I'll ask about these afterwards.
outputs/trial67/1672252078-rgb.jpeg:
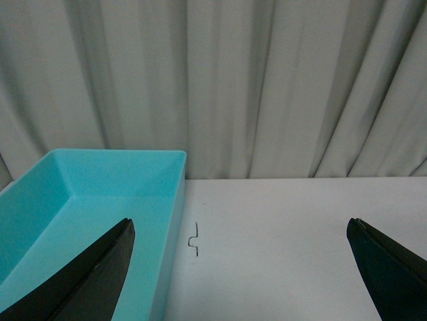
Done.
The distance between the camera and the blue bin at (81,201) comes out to 498 mm.
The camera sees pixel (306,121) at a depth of 479 mm.
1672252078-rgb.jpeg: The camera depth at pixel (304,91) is 445 mm.
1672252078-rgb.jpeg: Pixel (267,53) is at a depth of 422 mm.
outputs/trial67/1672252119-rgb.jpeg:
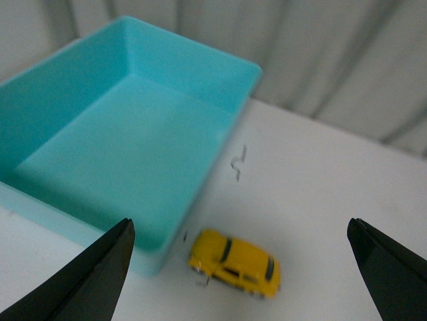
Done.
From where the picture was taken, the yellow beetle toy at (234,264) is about 275 mm away.
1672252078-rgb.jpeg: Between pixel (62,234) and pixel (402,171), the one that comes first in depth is pixel (62,234).
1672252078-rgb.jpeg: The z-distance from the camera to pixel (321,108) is 465 mm.
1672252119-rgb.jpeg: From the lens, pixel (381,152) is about 518 mm away.
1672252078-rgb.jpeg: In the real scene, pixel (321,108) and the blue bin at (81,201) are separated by 470 mm, point to point.
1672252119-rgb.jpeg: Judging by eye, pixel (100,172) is 368 mm from the camera.
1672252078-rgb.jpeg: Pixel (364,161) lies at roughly 547 mm from the camera.
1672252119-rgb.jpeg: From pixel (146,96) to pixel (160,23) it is 123 mm.
